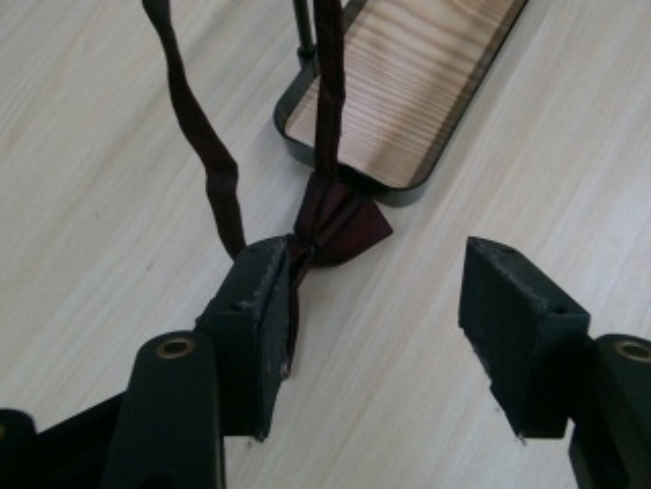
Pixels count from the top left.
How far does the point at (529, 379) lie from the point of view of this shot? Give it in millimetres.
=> Approx. 73 mm
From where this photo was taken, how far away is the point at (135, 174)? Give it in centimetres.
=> Approx. 29.3 cm
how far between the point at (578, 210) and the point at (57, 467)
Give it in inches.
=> Approx. 10.8 in
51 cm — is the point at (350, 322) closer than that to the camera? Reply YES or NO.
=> YES
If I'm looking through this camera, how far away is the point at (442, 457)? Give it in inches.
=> Approx. 9.1 in
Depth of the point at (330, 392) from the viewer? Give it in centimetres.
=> Approx. 24.4 cm
